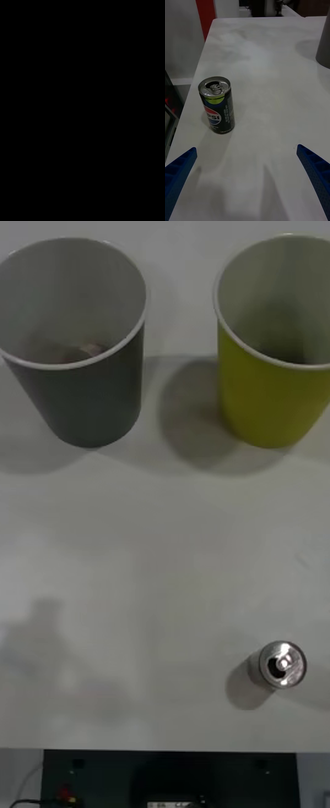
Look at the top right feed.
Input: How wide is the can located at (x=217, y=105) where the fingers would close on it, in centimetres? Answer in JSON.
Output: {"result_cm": 4.8}
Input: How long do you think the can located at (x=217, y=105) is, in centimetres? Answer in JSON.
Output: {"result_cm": 11.0}
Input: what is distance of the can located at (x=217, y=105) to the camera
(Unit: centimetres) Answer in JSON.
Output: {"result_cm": 21.1}
